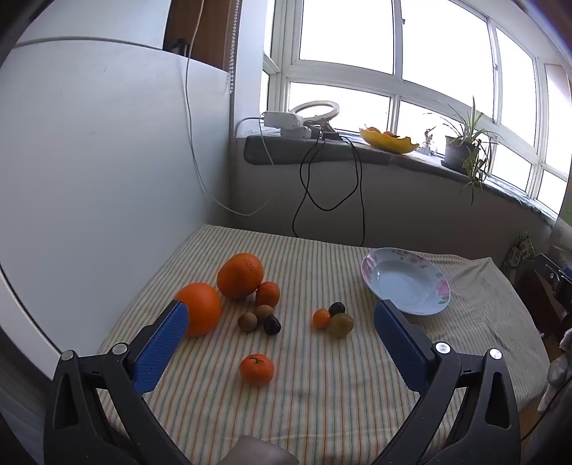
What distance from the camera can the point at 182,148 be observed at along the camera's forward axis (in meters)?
0.371

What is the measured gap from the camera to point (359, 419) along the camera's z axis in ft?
0.539

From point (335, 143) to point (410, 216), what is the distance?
0.320 meters

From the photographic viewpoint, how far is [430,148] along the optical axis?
0.987 metres

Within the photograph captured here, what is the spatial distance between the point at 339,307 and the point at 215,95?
52.5 centimetres

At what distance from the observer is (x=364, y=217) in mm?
628

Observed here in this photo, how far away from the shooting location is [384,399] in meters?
0.182

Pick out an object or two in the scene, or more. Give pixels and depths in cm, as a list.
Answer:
- striped tablecloth (322, 401): 18.7 cm
- white panel (107, 161): 20.2 cm
- kumquat (321, 318): 27.7 cm
- yellow fruit bowl (388, 140): 53.1 cm
- dark plum (272, 324): 26.0 cm
- lone tangerine (256, 369): 19.6 cm

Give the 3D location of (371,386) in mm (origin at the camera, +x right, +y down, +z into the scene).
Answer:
(105, 175, 198)

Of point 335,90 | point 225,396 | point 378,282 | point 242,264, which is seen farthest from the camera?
point 335,90

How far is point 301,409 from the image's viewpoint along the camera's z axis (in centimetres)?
17.9

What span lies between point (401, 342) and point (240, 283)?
9.53 inches

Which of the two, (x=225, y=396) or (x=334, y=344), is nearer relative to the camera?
(x=225, y=396)

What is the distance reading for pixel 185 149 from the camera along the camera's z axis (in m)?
0.378

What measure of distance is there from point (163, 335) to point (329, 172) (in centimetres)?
57.4

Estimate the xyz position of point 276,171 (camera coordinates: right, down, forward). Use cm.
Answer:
(-1.6, -18.5, 59.9)

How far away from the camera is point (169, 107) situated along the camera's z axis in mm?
294

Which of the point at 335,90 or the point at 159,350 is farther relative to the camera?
the point at 335,90
